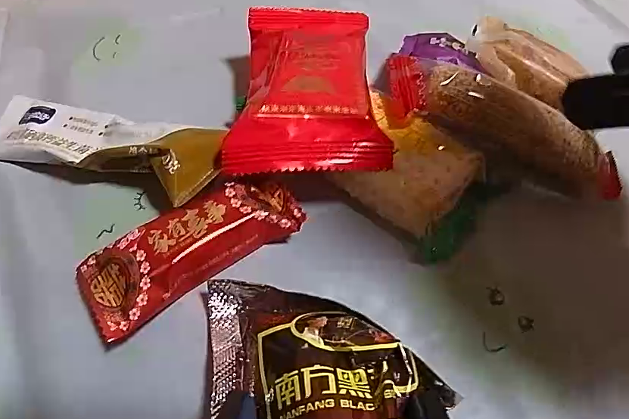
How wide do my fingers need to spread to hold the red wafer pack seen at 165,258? about 2.8 centimetres
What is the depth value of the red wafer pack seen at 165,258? about 14.7 centimetres
